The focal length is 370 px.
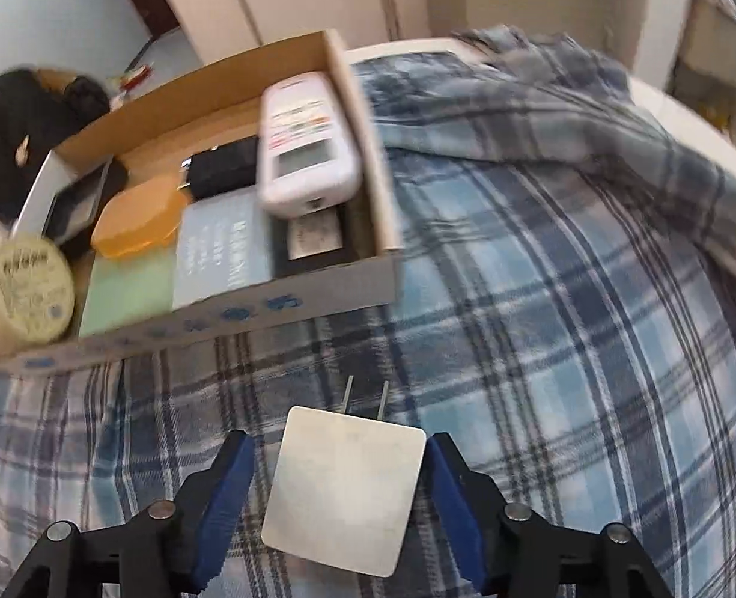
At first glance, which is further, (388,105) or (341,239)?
(388,105)

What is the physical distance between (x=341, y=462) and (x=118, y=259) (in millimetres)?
161

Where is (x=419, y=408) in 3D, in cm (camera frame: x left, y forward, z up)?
(-1.9, 12.9, -3.9)

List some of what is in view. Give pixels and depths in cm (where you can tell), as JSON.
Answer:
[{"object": "box", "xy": [214, 321], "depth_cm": 13.3}, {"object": "cream tape roll", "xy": [16, 291]}, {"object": "white square charger", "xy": [343, 502], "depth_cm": 9.8}, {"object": "white remote", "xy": [309, 144], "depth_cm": 14.9}, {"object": "orange case", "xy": [137, 214], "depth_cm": 15.9}]

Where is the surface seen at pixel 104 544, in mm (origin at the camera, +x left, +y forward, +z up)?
(55, 50, -50)

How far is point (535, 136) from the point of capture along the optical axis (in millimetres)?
155

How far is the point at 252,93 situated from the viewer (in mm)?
221

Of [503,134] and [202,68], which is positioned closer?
[503,134]

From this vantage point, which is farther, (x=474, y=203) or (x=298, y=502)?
(x=474, y=203)

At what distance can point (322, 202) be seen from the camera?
0.14 m

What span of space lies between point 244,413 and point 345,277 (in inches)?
2.67

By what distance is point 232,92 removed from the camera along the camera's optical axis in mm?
216

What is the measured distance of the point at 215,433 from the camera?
133 mm

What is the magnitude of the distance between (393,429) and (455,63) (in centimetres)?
23.8

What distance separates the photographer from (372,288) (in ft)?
0.44

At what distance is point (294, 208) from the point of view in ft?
0.46

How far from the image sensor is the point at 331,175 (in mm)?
134

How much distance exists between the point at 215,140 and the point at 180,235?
3.65 inches
